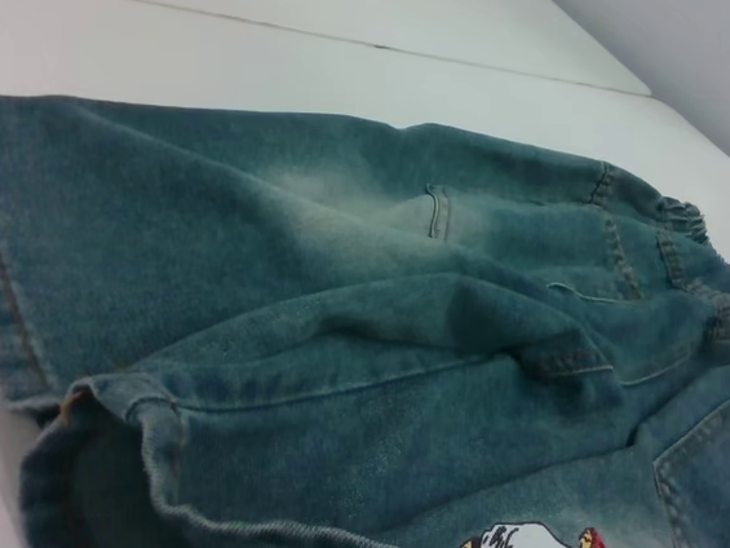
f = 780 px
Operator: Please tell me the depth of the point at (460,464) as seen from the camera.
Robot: 29.3 cm
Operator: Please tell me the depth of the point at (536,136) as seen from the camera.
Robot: 61.1 cm
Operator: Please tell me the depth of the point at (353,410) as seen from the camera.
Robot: 28.6 cm
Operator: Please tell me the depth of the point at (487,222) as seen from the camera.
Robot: 41.7 cm
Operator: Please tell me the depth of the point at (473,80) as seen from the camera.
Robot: 63.8 cm
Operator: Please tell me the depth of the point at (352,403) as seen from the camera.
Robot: 28.8 cm
